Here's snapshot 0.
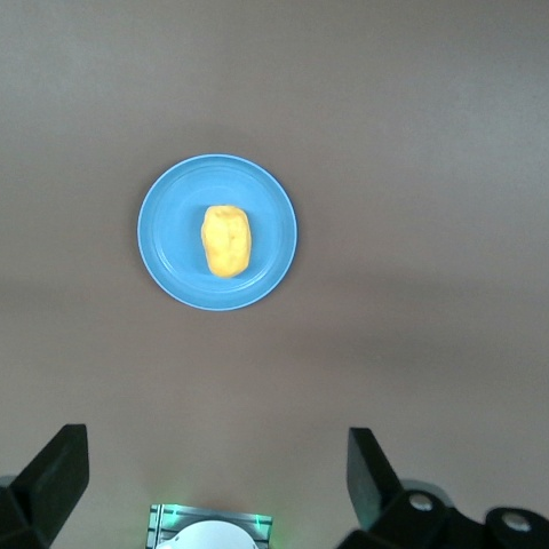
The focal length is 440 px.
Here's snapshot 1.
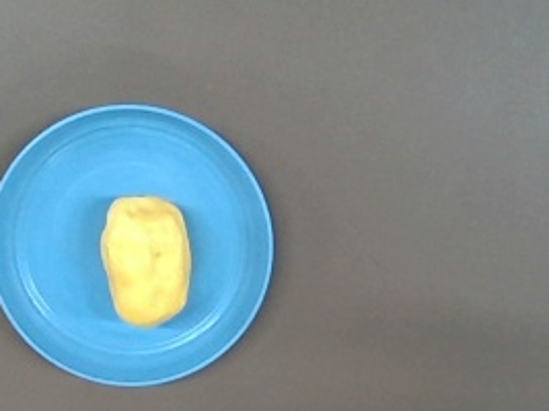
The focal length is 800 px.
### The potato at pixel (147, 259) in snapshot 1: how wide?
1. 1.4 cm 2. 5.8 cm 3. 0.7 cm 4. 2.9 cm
2

